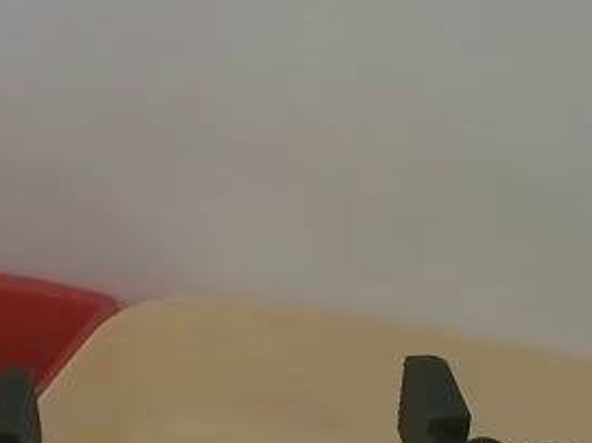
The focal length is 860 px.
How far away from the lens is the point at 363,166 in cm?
40.3

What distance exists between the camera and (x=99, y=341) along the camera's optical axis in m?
0.395

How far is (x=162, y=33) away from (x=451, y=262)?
172 mm

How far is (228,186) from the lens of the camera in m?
0.426

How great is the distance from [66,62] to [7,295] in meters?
0.128

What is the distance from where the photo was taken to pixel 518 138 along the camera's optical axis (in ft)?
1.242

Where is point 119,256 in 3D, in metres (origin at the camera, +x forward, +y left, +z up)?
(0.457, 0.096, -0.019)

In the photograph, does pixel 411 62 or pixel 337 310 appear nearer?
pixel 411 62

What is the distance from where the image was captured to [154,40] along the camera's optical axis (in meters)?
0.402

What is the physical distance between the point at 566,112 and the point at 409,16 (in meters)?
0.075

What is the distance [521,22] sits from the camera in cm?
35.7

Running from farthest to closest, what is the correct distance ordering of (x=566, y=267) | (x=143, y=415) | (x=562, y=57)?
(x=143, y=415) → (x=566, y=267) → (x=562, y=57)

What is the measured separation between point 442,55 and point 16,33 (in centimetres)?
20.7

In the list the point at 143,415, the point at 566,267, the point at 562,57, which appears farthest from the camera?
the point at 143,415

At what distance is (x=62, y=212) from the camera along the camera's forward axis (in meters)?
0.456

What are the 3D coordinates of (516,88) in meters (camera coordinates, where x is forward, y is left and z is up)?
(0.369, -0.090, 0.055)

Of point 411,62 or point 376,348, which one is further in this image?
point 376,348

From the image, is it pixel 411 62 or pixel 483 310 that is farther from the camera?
pixel 483 310

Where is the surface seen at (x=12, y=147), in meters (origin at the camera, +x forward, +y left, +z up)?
(0.446, 0.152, 0.040)

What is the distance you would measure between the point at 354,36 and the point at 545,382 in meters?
0.184

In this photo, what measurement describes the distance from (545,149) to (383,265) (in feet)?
0.302

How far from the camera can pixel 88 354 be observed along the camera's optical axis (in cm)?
38.5

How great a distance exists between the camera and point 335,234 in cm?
42.2
